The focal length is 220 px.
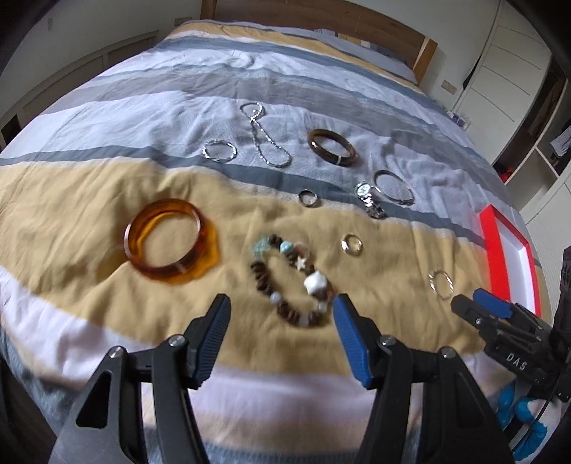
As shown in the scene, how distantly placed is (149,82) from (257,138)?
374 millimetres

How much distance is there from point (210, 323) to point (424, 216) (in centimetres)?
28.7

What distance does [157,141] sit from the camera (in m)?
0.222

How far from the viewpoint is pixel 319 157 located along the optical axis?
266 mm

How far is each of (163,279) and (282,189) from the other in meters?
0.143

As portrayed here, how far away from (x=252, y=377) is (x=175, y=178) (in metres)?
0.186

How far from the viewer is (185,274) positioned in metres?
0.154

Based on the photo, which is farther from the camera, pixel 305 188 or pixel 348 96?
pixel 348 96

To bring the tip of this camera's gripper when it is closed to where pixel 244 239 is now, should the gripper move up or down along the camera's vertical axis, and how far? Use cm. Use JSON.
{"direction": "up", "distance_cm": 3.6}

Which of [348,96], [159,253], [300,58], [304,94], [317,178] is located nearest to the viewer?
[159,253]

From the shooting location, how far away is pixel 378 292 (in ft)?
0.576

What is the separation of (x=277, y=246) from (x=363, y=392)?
0.137 metres

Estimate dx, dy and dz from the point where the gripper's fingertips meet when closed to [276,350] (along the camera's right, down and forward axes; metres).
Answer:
(-0.004, 0.040, 0.005)

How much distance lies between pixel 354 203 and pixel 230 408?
0.738ft

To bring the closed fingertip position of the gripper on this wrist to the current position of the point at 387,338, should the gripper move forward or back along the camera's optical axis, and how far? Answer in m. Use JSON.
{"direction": "back", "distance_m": 0.055}

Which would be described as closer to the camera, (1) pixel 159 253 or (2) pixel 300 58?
(1) pixel 159 253

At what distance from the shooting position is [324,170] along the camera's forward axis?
0.824 feet

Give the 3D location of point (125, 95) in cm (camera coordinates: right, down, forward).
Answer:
(-33.3, -30.9, 29.6)

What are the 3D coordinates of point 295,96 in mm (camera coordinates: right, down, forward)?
(26, -285, 366)

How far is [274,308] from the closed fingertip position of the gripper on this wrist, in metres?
0.023

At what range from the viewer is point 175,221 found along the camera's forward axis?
17.5 centimetres

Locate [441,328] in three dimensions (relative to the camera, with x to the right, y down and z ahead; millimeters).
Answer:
(164, 90, 169)

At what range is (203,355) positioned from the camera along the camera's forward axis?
0.072 m

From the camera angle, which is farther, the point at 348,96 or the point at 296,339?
the point at 348,96

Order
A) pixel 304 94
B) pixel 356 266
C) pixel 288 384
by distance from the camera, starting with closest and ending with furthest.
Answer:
pixel 288 384, pixel 356 266, pixel 304 94

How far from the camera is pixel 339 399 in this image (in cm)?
11.9

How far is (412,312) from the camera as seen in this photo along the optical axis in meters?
0.167
